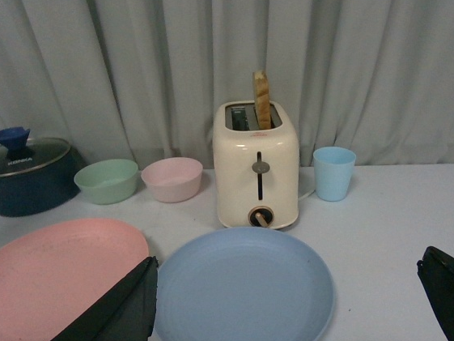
| the pink plate at [59, 279] side relative to gripper (left/right) | left |
| blue plate position in the image | [242, 300] |
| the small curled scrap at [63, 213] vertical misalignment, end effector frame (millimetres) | Not in frame |
